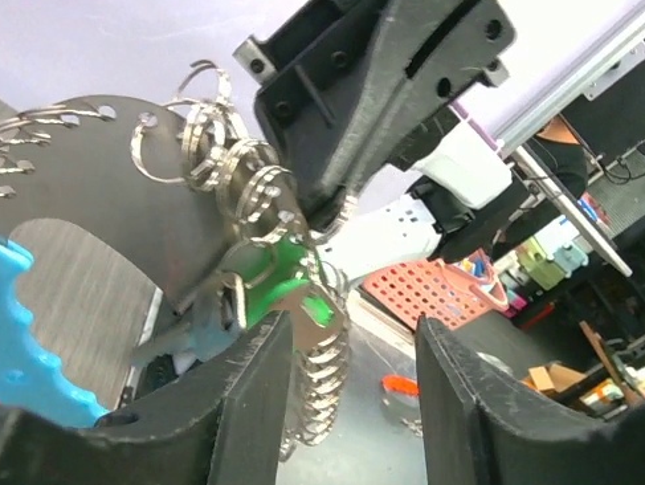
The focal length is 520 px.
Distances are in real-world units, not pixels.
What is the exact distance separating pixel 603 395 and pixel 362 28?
12.005 feet

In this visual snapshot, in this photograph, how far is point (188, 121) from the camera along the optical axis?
13.7cm

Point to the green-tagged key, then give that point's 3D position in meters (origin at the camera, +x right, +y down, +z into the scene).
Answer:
(277,274), at (-0.013, 0.010, 0.153)

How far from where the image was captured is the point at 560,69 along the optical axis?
28.03 inches

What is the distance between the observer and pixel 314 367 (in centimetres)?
16.4

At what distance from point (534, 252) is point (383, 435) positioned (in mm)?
4658

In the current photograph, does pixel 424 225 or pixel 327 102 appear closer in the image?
pixel 327 102

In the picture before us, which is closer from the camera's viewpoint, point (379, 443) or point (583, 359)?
point (379, 443)

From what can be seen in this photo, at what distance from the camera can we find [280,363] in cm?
12.5

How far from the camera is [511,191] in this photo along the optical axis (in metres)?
0.53

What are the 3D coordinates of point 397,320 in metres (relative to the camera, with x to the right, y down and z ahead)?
(0.152, 0.156, 1.029)

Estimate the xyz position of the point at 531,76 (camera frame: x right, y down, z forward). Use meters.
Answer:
(0.294, -0.233, 0.716)

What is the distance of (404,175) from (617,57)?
0.33 m

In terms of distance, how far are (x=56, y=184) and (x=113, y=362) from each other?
40.6 cm

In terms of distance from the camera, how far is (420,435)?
791mm

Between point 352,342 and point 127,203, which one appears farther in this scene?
point 352,342

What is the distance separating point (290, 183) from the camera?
15.7 cm

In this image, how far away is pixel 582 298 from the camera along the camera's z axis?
17.109 feet
